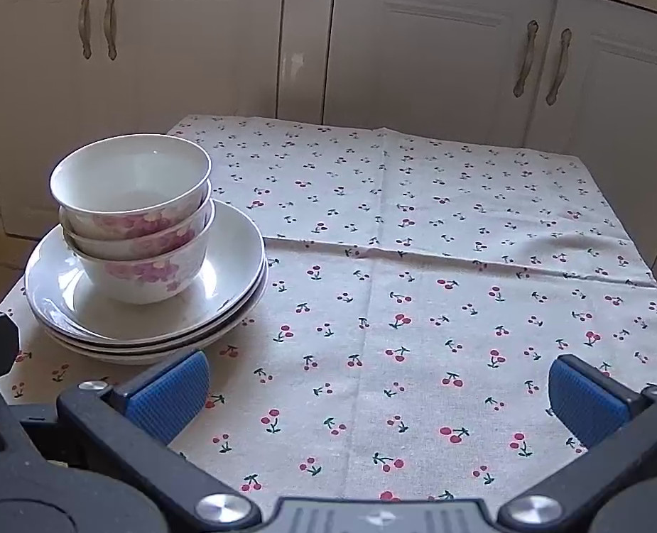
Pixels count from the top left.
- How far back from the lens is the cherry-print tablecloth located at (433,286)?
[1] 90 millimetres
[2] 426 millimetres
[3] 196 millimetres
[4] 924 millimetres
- 2
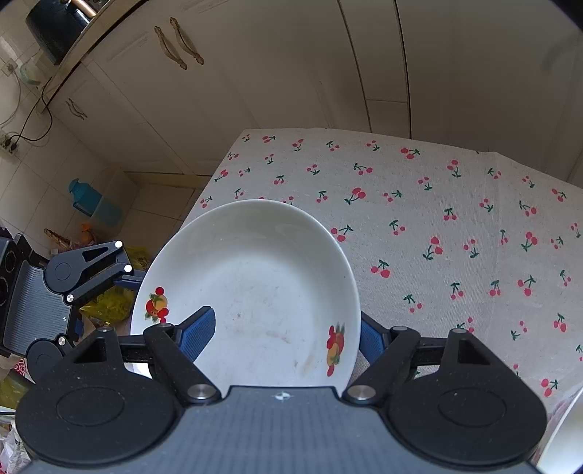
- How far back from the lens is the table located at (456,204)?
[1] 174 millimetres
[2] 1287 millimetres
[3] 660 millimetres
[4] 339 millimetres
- 1
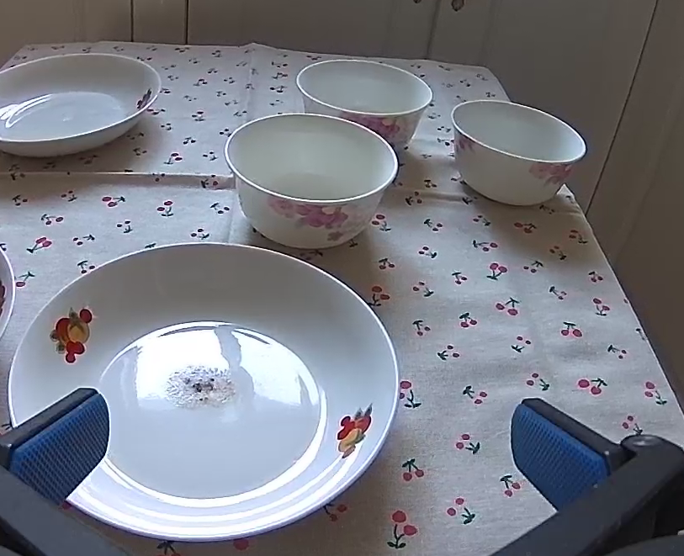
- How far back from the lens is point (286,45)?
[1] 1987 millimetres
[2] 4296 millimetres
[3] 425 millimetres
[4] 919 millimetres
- 4
